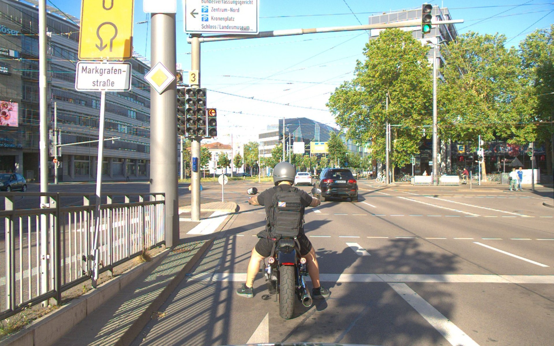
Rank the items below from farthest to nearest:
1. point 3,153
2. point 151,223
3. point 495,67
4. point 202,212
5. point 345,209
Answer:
point 3,153, point 495,67, point 345,209, point 202,212, point 151,223

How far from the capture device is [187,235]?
35.2ft

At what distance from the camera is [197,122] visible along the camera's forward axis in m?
13.8

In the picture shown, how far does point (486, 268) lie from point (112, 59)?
6.36 m

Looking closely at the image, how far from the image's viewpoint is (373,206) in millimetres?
20346

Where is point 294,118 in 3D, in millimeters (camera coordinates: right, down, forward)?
(1017, -3808, 36278)

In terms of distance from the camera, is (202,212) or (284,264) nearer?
(284,264)

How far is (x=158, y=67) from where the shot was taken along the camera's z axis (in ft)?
28.3

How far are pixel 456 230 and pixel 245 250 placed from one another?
21.7ft

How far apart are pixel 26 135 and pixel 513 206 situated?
67.8 metres

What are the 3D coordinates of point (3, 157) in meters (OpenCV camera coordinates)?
(-42.40, -1.89, 71.12)

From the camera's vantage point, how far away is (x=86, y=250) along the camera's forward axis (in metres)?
4.84

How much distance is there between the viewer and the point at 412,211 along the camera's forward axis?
18597mm

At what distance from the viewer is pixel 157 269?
21.8 feet

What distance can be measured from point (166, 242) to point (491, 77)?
61269 mm

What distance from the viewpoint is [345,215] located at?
16.6 meters

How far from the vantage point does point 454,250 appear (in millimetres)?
9349

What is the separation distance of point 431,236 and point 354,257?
3.67m

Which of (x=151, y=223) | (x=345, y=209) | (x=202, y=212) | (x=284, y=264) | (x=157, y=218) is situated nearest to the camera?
(x=284, y=264)

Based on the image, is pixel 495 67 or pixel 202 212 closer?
pixel 202 212

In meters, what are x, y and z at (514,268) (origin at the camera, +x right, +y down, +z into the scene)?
(3.83, 1.54, 7.65)

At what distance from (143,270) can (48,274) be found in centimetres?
225
